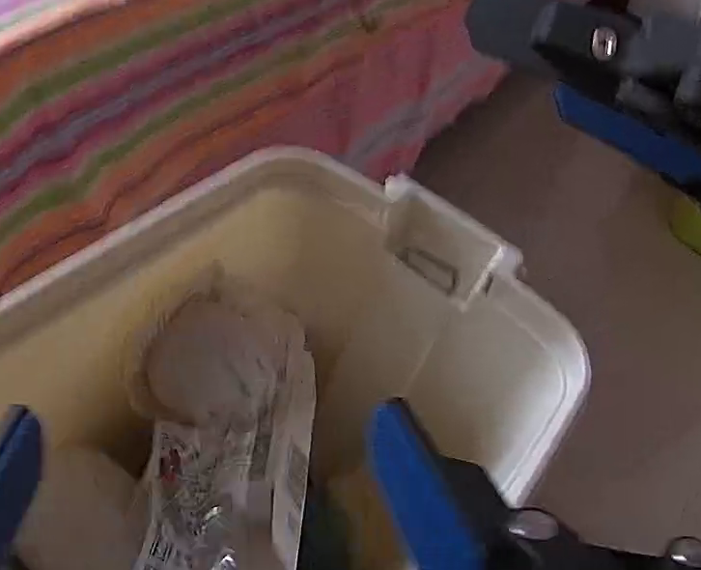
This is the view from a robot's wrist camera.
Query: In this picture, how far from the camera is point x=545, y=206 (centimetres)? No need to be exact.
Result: Close to 112 centimetres.
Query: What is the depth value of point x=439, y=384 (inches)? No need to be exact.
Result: It's roughly 11 inches from the lens.
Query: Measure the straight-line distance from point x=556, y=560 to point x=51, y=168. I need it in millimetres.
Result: Close to 349 millimetres.
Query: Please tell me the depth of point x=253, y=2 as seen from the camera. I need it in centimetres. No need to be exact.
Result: Estimated at 43 centimetres.
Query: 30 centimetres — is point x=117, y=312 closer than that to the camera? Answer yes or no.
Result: Yes.
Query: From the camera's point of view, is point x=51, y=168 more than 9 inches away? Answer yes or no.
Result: Yes.
